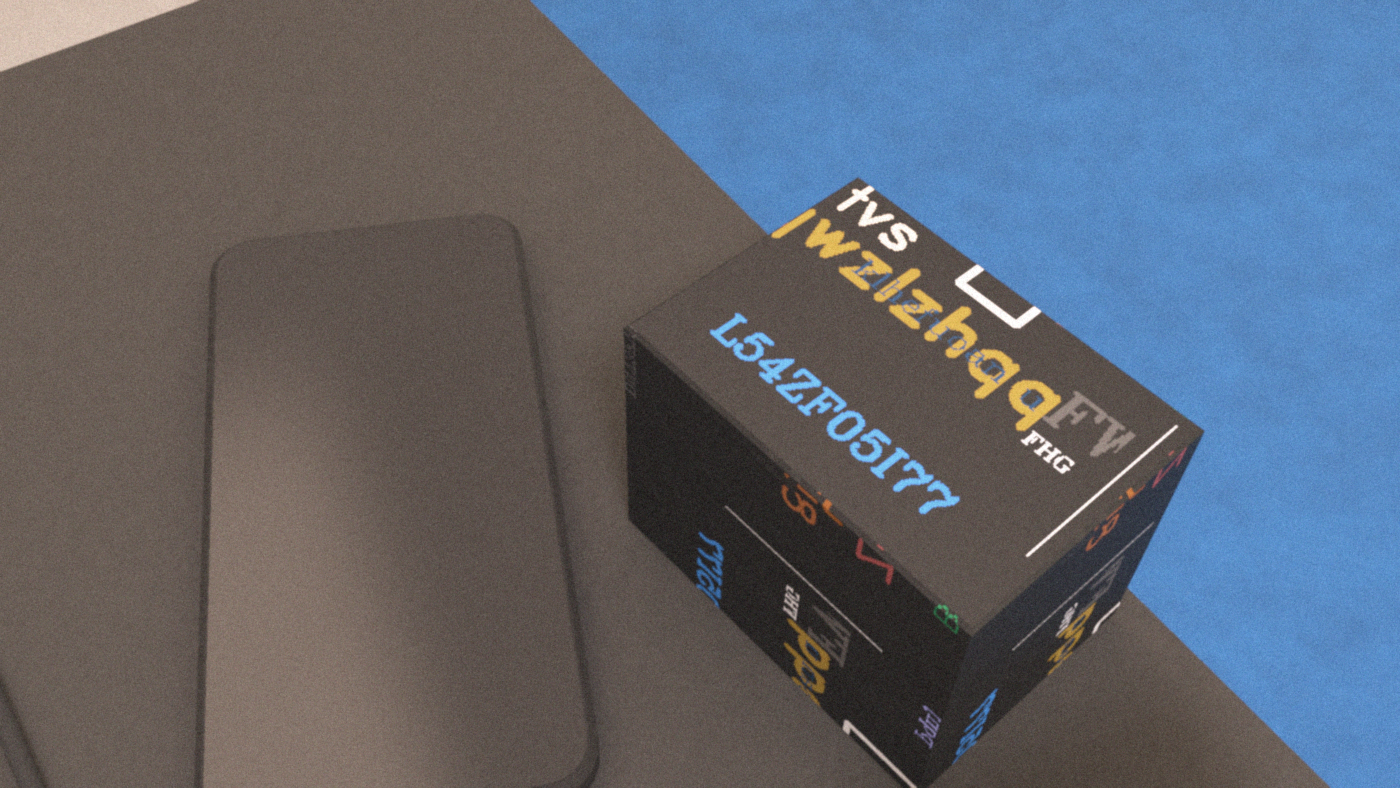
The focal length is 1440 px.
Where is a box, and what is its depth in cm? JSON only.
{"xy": [893, 473], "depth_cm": 22.5}
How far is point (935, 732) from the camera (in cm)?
23.3
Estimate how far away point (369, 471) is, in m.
0.286
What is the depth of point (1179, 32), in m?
1.627
